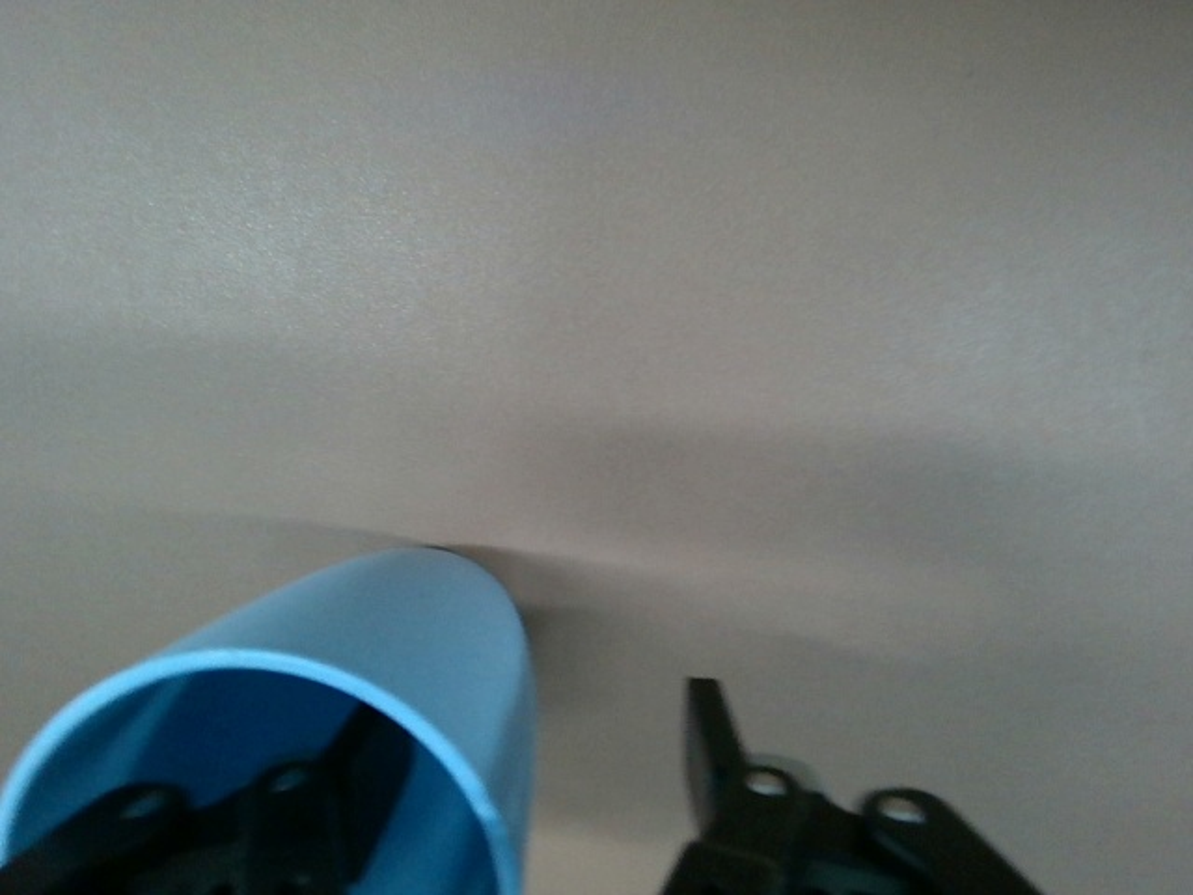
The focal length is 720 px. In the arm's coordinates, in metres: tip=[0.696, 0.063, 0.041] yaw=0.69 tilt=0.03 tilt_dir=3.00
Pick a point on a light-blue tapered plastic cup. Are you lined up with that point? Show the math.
Light-blue tapered plastic cup: pixel (407, 633)
Spot straight below the gripper: (553, 713)
Error right in the picture ≈ -0.022 m
Error up in the picture ≈ 0.032 m
Picture right, in the arm's axes = (cos(yaw), sin(yaw)) = (cos(0.69), sin(0.69)) = (0.771, 0.637)
Picture up, in the arm's axes = (-sin(yaw), cos(yaw)) = (-0.637, 0.771)
Move = error right · picture right + error up · picture up = -0.022 · (0.771, 0.637) + 0.032 · (-0.637, 0.771) = (-0.037, 0.011) m
Target = tip + move = (0.696, 0.063) + (-0.037, 0.011) = (0.659, 0.074) m
Length of the move = √((-0.037)² + 0.011²) = 0.039 m
Lined up (within 0.02 m)? 0.039 ≥ 0.02, so no
